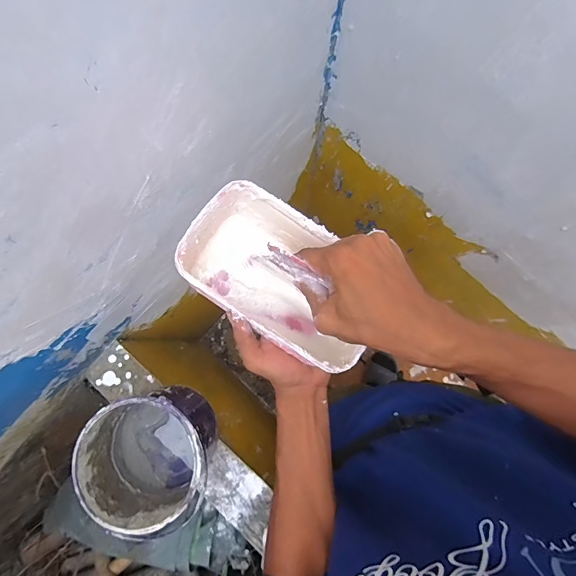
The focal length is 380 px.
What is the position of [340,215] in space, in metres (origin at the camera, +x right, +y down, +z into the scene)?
(0.165, -0.232, 1.206)

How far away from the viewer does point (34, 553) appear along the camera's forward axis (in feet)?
4.05

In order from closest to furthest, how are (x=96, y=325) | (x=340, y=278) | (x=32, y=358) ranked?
(x=340, y=278)
(x=32, y=358)
(x=96, y=325)

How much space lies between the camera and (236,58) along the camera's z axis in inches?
17.05

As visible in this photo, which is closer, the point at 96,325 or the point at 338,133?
the point at 96,325

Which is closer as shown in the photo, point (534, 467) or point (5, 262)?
point (534, 467)

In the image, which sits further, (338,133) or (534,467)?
(338,133)

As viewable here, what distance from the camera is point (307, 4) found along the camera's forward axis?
1.569ft

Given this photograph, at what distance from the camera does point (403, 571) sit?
10.67 inches

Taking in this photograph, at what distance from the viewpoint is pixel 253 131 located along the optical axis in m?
0.61

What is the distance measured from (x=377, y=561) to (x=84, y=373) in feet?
2.24

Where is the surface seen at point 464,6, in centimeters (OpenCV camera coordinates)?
(19.8, -31.7, 42.7)

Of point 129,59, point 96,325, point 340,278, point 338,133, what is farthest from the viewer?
point 338,133

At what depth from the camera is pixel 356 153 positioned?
33.46 inches

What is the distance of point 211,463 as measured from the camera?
28.97 inches

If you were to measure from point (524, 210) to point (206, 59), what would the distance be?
1.763 feet

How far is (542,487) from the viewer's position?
29.1 cm

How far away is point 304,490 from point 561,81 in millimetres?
514

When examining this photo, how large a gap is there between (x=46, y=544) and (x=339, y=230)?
4.648ft

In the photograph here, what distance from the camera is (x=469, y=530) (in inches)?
11.16

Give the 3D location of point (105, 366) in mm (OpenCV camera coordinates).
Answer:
(-371, 158, 763)

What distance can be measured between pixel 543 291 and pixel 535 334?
22.7cm

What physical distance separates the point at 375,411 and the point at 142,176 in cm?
45.9
